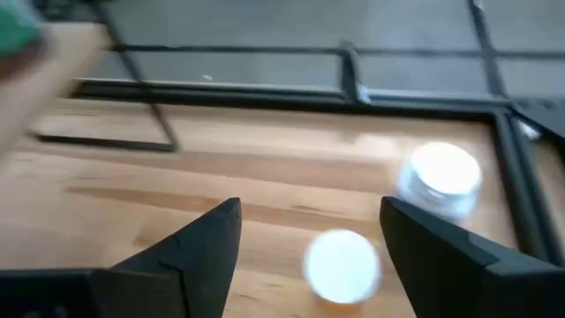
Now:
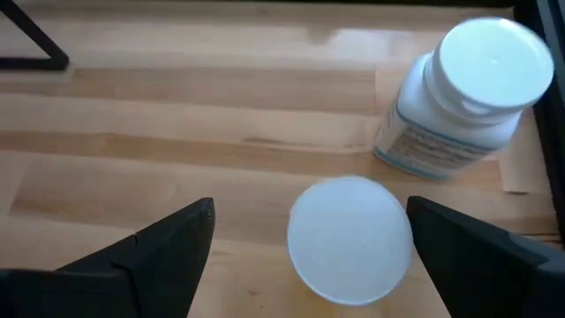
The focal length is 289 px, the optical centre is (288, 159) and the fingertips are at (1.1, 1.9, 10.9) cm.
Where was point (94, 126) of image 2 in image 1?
[192, 191]
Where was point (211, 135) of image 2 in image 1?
[271, 202]
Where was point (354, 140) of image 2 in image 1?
[369, 211]
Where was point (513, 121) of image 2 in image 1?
[464, 204]
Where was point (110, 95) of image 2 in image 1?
[205, 171]
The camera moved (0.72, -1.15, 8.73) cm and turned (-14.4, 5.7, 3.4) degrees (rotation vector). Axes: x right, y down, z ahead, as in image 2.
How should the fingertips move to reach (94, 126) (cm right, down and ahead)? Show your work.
Match in image 1: (192, 191)
Lens distortion: small
Without the rotation = (192, 191) rotated by (14.4, -5.7, -3.4) degrees = (159, 125)
Disparity in x = 159 - 94 = 65 px
Pixels from centre = 159 - 288 = -129 px
Depth = (focal length * move right - pixels from centre * move ahead) / disparity = (289 * 0.72 - (-129) * 8.73) / 65 = (208.08 - (-1126.17)) / 65 = 1334.25 / 65 = 20.5 cm
Right of the camera ~ -13.9 cm
Down from the camera ~ -2.3 cm
Offset = (right, down, depth) - fingertips = (-13.9, -2.3, 20.5) - (1.1, 1.9, 10.9) = (-15.0, -4.2, 9.6) cm
If I closed now, would that point be between the fingertips? no
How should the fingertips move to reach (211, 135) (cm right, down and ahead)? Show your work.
Match in image 1: (271, 202)
Lens distortion: small
Without the rotation = (271, 202) rotated by (14.4, -5.7, -3.4) degrees = (242, 131)
Disparity in x = 242 - 211 = 31 px
Pixels from centre = 242 - 288 = -46 px
Depth = (focal length * move right - pixels from centre * move ahead) / disparity = (289 * 0.72 - (-46) * 8.73) / 31 = (208.08 - (-401.58)) / 31 = 609.66 / 31 = 19.7 cm
Right of the camera = (x - centre x) * depth / focal length = (211 - 288) * 19.7 / 289 = -5.2 cm
Down from the camera = (y - centre y) * depth / focal length = (135 - 159) * 19.7 / 289 = -1.6 cm
Offset = (right, down, depth) - fingertips = (-5.2, -1.6, 19.7) - (1.1, 1.9, 10.9) = (-6.3, -3.5, 8.8) cm
If I closed now, would that point be between the fingertips? no
